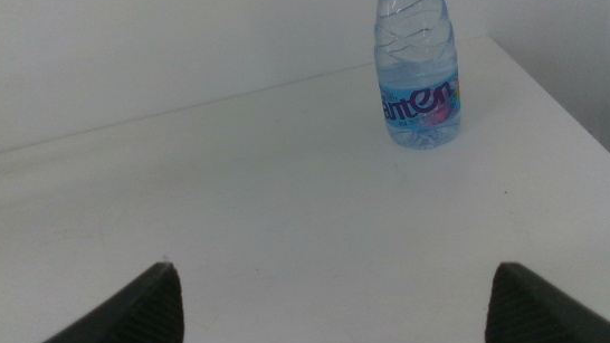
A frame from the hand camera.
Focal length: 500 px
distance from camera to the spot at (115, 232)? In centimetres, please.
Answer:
~43.6 cm.
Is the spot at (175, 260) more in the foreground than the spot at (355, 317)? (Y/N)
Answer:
N.
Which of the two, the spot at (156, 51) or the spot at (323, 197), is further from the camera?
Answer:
The spot at (156, 51).
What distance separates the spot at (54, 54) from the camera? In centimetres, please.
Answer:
~58.2 cm.
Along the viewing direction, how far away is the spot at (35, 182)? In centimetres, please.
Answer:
~55.0 cm.
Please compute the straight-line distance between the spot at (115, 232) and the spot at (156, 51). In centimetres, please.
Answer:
~24.6 cm.
